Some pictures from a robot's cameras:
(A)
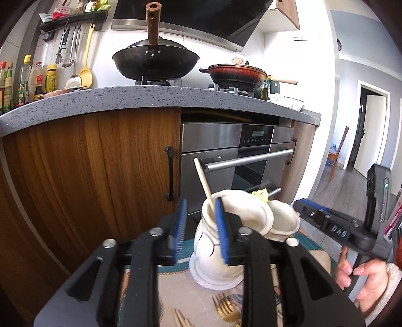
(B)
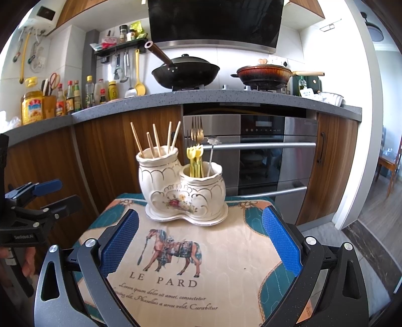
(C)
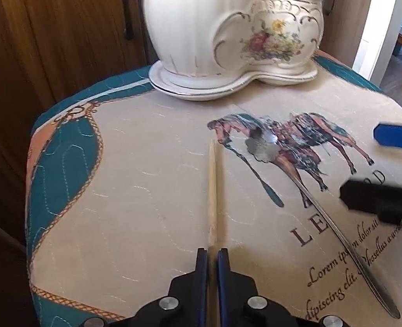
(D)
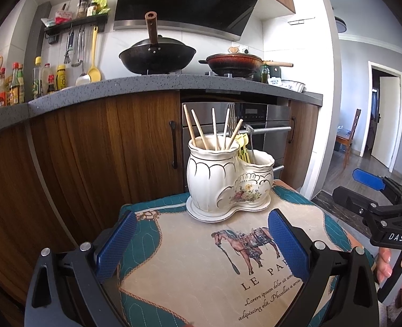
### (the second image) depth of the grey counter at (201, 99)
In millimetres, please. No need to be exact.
I'd say 460 millimetres.

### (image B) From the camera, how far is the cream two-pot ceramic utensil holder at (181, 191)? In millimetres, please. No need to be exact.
That's 278 millimetres.

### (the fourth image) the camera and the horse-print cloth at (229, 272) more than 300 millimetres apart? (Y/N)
N

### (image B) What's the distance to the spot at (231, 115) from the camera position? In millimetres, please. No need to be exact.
Approximately 511 millimetres.

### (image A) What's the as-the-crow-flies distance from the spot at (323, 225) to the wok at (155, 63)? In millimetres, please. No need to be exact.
My estimate is 575 millimetres.

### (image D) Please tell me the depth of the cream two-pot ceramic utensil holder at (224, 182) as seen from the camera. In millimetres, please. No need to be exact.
It's roughly 256 millimetres from the lens.

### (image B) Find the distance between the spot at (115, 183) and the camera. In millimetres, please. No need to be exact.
Somewhere near 575 millimetres.

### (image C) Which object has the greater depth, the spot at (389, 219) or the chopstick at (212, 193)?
The chopstick at (212, 193) sits farther back.

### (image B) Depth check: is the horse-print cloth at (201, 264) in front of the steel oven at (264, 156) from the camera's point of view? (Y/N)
Y

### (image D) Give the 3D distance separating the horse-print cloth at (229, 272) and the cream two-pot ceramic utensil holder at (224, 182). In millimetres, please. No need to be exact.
~142 millimetres

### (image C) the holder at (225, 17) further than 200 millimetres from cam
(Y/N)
N

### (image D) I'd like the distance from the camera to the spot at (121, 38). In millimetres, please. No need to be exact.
It's about 676 millimetres away.

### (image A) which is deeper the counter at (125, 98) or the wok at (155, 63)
The wok is the more distant one.

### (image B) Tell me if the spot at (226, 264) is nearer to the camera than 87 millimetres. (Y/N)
N

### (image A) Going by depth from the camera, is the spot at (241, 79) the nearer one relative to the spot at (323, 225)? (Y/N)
N

